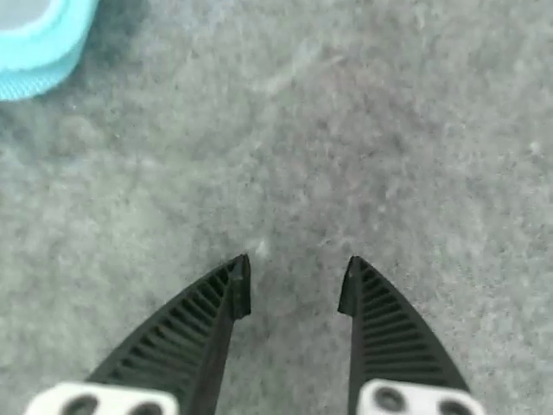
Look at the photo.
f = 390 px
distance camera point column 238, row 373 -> About 12.9 centimetres.
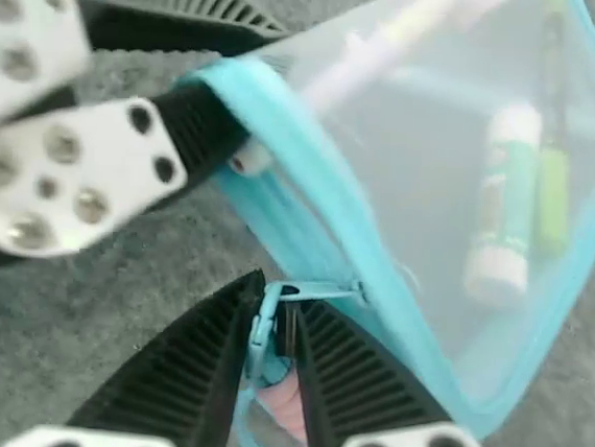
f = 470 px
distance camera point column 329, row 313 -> About 12.0 centimetres.
